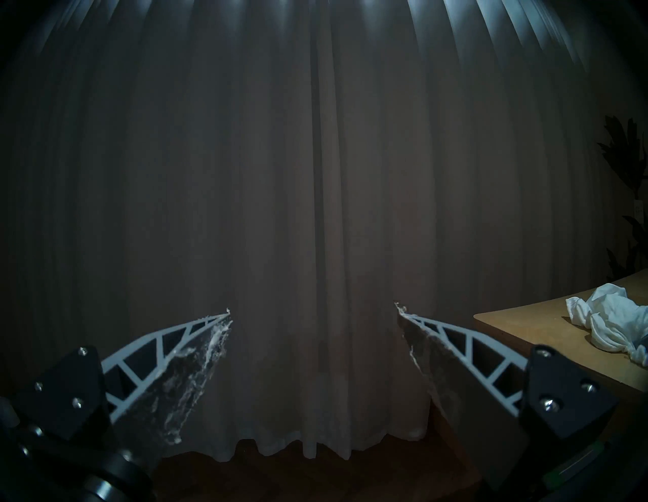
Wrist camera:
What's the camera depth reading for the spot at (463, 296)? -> 1.012 m
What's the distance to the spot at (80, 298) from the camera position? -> 0.785 m
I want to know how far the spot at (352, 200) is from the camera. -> 0.896 m
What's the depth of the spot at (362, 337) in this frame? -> 0.922 m
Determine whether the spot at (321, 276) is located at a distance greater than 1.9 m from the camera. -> nope
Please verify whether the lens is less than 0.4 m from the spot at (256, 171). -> nope
